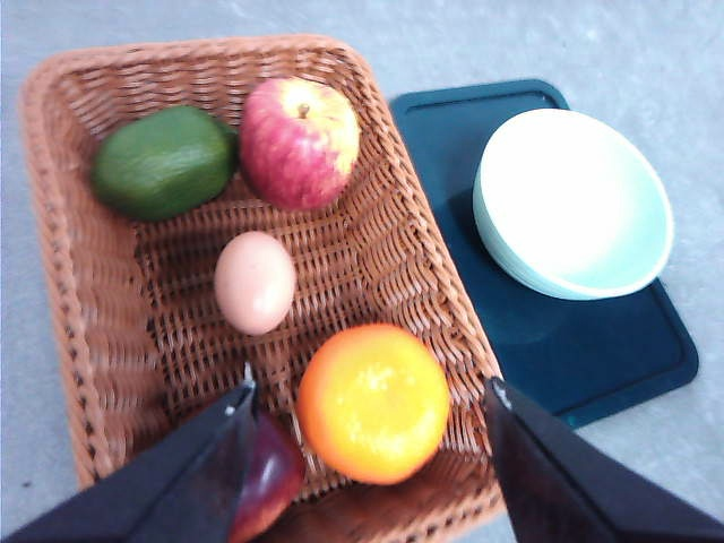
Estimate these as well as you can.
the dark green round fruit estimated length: 3.2 in
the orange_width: 2.9 in
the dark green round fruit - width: 2.1 in
